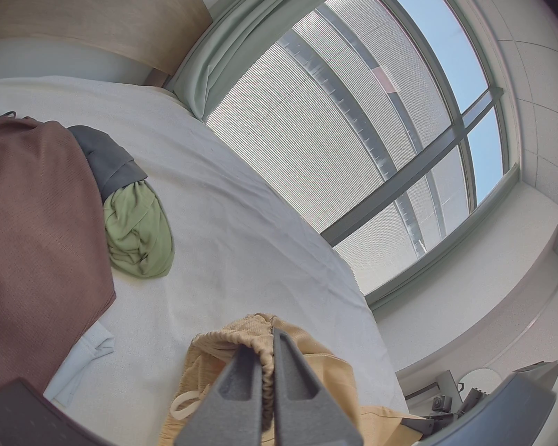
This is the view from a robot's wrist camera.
**Please compare the point at [291, 99] and the point at [301, 271] and say which is nearer to the camera.**
Between the point at [291, 99] and the point at [301, 271], the lens is nearest to the point at [301, 271].

**Which is nearer to us in this shot, the point at [273, 98] or the point at [355, 253]?**
Between the point at [273, 98] and the point at [355, 253], the lens is nearest to the point at [273, 98].

**The point at [158, 320] is how far from the camera? Roughly is fine.**
The point at [158, 320] is at a depth of 16cm.

**Guess how far the point at [372, 104] is from the lens. Roughly is fine.**
The distance between the camera and the point at [372, 104] comes out to 107cm.

**Straight-line distance, the point at [158, 320] to the point at [379, 123]? Roughly is fine.**
A string stretched from the point at [158, 320] to the point at [379, 123] would measure 156cm.

**170cm: is the point at [379, 123] farther than that from the camera? Write 1 for yes and 0 for no.**
0

